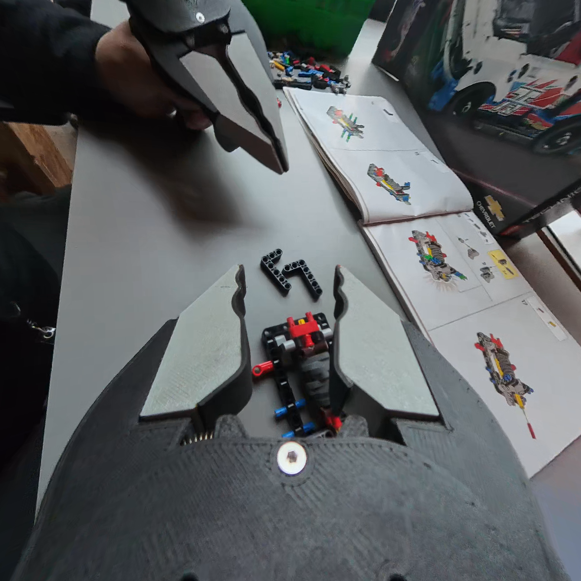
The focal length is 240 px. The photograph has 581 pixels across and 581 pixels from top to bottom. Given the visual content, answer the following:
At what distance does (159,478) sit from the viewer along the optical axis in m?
0.047

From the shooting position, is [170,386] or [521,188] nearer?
[170,386]

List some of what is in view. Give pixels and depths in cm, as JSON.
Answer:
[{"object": "chassis", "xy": [295, 355], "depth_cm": 18.1}, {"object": "green bin", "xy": [308, 22], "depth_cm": 41.5}, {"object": "beams", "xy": [290, 273], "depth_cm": 22.9}]

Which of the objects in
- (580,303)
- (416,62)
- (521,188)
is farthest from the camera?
(416,62)

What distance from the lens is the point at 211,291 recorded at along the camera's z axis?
0.109m

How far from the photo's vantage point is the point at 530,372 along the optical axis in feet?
0.805

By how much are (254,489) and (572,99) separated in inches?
17.22

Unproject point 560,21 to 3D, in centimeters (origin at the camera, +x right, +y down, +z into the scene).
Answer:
(29.0, -28.9, 26.2)

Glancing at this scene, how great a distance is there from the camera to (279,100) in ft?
1.132

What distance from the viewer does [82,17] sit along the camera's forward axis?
0.705 feet

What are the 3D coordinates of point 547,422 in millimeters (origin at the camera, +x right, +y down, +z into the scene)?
(237, 122, 225)

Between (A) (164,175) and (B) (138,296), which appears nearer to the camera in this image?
(B) (138,296)

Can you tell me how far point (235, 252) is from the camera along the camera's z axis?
0.226 meters

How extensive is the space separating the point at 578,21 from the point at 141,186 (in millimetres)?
471

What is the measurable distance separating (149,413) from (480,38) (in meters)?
0.556

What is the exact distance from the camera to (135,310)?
0.599 ft

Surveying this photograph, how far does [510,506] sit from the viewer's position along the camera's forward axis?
0.153 feet

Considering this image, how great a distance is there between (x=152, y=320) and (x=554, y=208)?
0.443 meters
